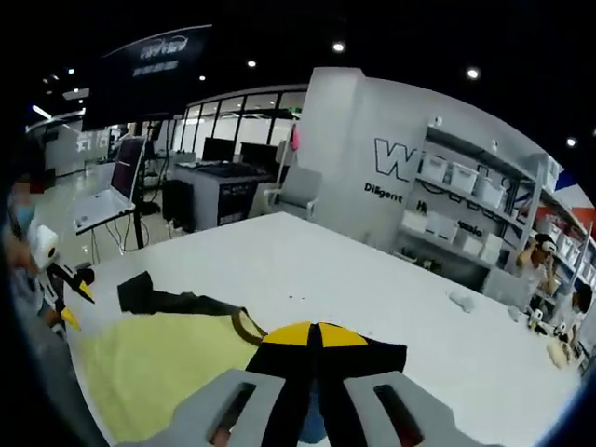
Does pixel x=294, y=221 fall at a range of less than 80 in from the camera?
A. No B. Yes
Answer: B.
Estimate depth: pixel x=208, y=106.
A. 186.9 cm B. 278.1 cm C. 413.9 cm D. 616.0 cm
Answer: C.
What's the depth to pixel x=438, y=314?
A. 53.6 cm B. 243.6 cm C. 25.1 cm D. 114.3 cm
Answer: A.
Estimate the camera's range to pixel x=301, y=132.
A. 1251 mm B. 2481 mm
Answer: B.
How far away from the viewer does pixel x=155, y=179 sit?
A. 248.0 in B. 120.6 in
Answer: B.
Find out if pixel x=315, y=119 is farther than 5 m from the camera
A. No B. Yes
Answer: A.
